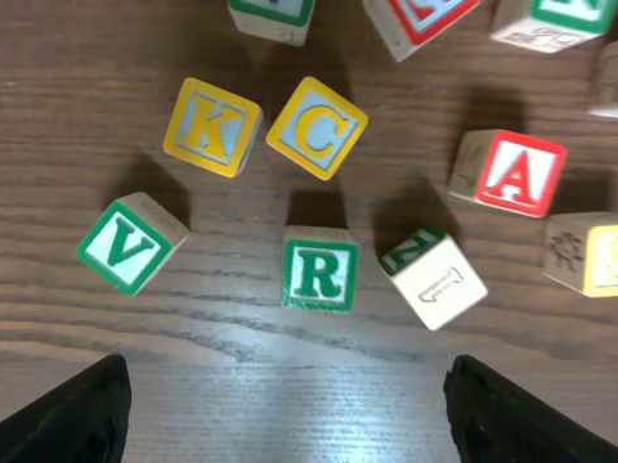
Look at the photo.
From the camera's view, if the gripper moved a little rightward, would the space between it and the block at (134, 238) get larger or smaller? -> larger
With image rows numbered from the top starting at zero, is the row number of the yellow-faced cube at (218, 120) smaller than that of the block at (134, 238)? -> yes
